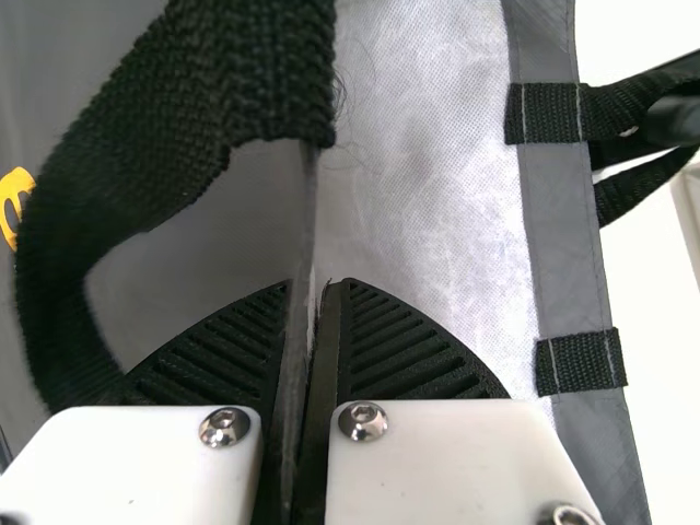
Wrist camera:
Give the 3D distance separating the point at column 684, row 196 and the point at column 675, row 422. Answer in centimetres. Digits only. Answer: 23.0
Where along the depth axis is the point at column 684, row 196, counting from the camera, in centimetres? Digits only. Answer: 33.4
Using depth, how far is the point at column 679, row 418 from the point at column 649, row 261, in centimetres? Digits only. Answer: 16.6
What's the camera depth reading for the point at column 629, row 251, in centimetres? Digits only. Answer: 37.7
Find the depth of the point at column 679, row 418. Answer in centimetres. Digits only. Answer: 41.0
